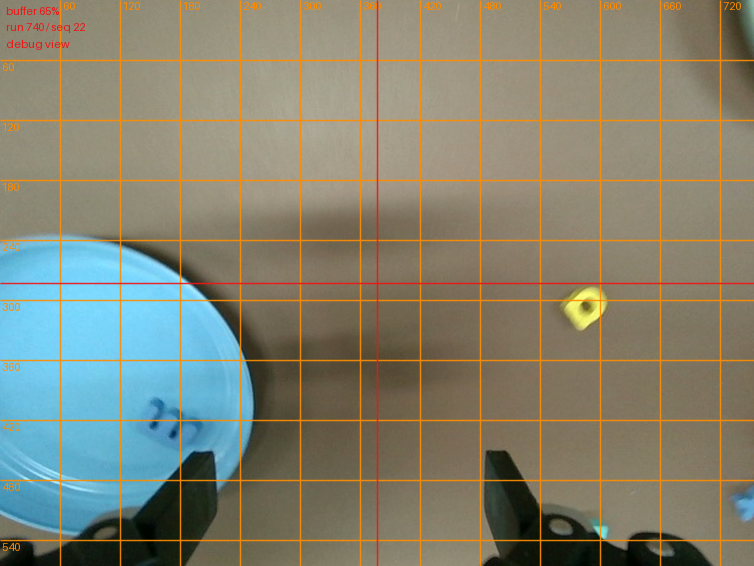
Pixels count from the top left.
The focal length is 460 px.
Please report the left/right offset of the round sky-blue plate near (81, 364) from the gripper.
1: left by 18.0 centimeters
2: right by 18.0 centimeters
1
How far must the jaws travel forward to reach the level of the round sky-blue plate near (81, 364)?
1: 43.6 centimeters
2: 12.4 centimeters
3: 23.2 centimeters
2
